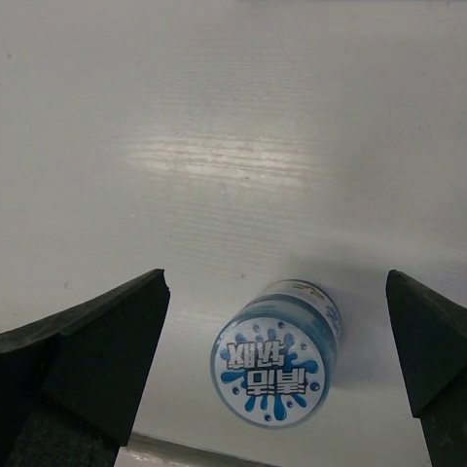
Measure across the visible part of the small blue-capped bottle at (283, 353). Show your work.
Actual size ≈ 6.1 cm
Edges: (217, 337), (334, 366)
Size in pixels = sqrt((334 - 217)^2 + (366 - 337)^2) = 121 px
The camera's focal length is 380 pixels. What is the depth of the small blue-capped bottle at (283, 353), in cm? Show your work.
Distance from the camera = focal length * actual size / size in pixels = 380 * 6.1 / 121 = 19.2 cm
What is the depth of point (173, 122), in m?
0.263
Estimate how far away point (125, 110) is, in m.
0.270
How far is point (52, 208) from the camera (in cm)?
29.0
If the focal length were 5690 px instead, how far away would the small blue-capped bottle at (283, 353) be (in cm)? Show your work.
Distance from the camera = focal length * actual size / size in pixels = 5690 * 6.1 / 121 = 286.9 cm
